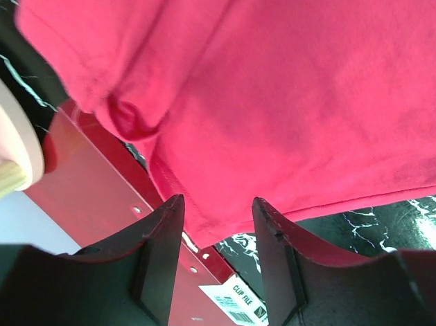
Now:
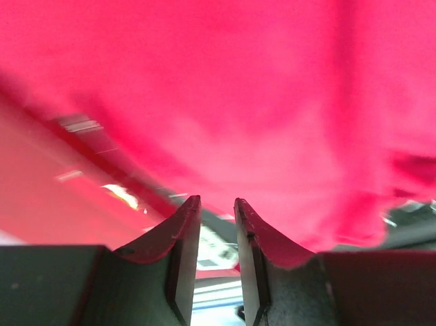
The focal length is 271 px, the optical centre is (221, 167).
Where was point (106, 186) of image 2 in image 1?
hidden
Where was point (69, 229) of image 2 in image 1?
hidden
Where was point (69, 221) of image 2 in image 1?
hidden
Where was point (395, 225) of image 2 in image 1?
out of view
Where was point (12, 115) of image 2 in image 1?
[100, 160]
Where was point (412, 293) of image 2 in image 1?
on the gripper
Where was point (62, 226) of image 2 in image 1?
hidden
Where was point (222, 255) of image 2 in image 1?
[252, 312]
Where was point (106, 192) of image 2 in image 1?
hidden
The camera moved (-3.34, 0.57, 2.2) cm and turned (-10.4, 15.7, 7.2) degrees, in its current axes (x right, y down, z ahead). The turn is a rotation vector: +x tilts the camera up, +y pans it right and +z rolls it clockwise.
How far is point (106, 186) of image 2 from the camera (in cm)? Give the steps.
Match in image 1: hidden, so can't triangulate
Depth by eye ≈ 22.3 cm
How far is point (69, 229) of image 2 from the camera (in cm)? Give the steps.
Match in image 1: hidden, so can't triangulate
Depth by eye ≈ 30.1 cm
